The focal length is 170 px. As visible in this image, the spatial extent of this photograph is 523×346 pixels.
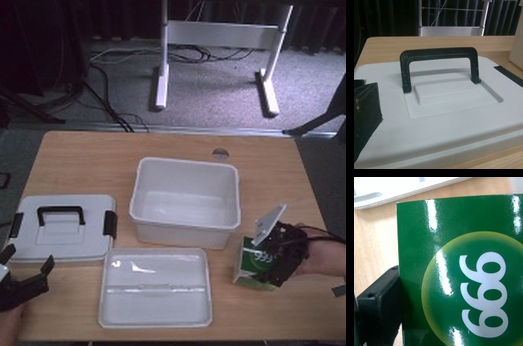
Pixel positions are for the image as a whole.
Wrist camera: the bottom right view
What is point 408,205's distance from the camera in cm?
8.1

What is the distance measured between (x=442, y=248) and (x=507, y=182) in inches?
6.30

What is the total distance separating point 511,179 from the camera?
18.6 cm

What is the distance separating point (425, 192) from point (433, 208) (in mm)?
135

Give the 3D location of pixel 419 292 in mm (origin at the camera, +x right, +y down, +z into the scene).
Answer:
(-8, 14, 80)

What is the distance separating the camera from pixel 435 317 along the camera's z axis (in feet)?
0.26

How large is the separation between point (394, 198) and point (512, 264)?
0.522 feet

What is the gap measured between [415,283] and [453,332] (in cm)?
2.8

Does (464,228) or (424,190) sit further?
(424,190)

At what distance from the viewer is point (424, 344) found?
3.15 inches

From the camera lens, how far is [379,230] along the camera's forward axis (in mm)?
205

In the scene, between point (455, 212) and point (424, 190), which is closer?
point (455, 212)

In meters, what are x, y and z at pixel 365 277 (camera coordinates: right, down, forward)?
(-0.081, 0.018, 0.205)

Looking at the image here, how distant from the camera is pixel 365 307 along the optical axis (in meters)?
0.07

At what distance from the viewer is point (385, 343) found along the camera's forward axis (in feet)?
0.24

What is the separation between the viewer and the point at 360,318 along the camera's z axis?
0.07 meters
